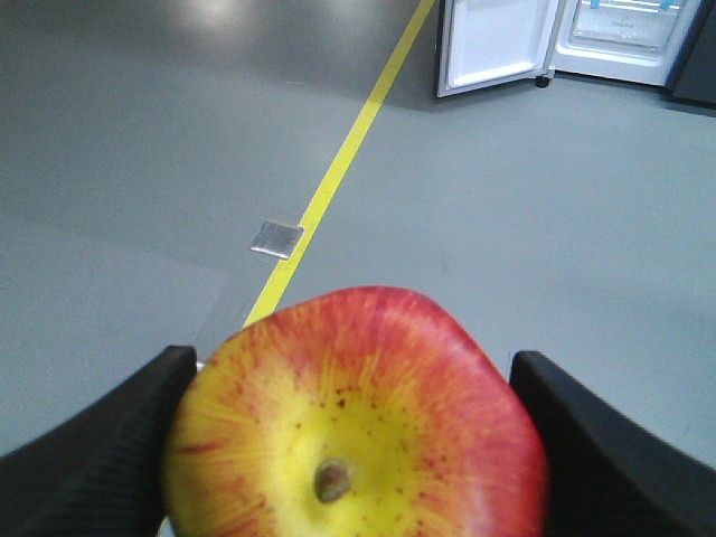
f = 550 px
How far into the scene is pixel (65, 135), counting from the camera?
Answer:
186 centimeters
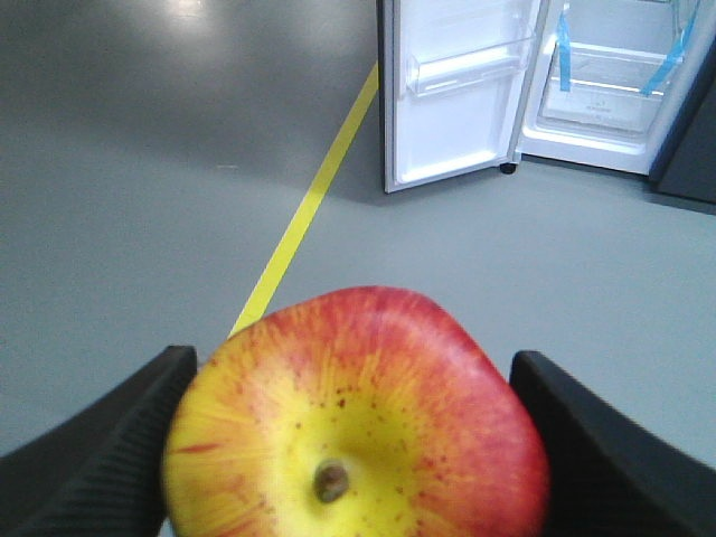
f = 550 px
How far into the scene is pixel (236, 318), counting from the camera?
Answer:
137 centimeters
